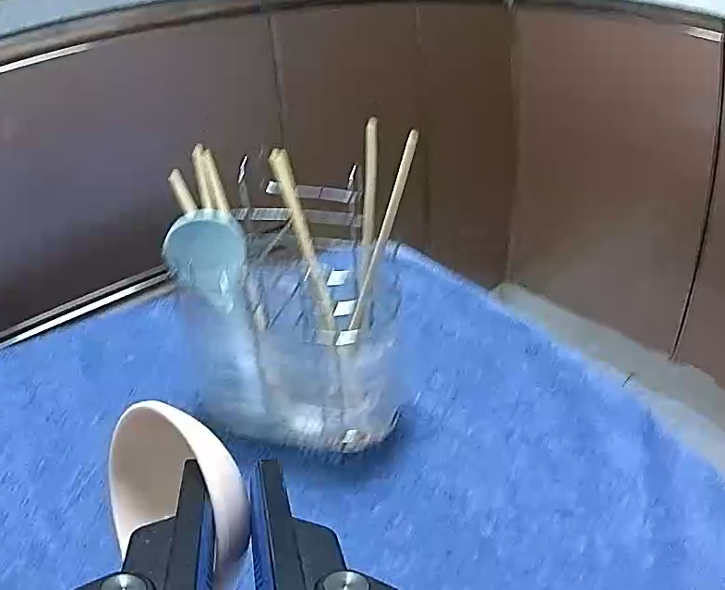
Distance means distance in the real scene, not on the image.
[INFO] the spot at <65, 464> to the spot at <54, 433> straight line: 39 mm.
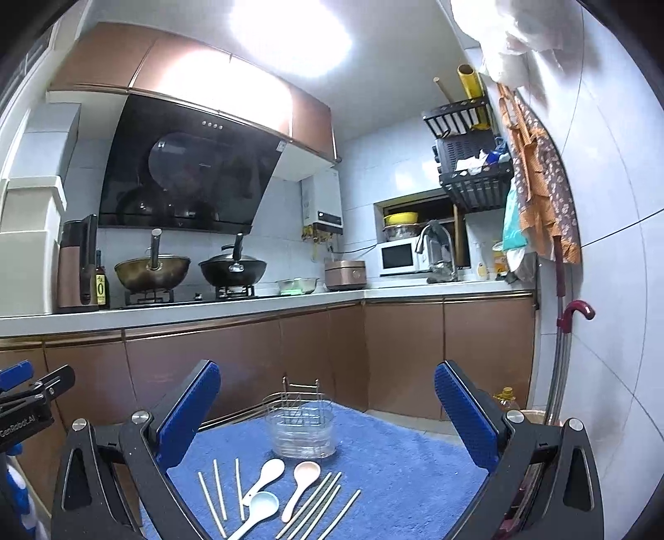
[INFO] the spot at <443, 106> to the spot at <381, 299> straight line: 1104 mm.
